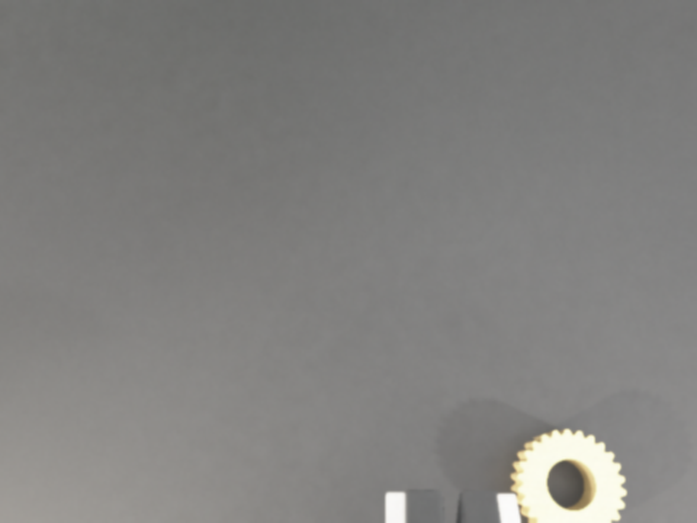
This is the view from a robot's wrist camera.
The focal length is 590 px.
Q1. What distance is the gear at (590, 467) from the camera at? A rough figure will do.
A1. 150 mm or so.

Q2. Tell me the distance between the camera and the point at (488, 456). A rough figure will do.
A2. Its depth is about 165 mm.

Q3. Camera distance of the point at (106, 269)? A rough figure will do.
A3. The camera is 198 mm from the point at (106, 269).

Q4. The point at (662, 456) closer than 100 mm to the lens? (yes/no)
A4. no

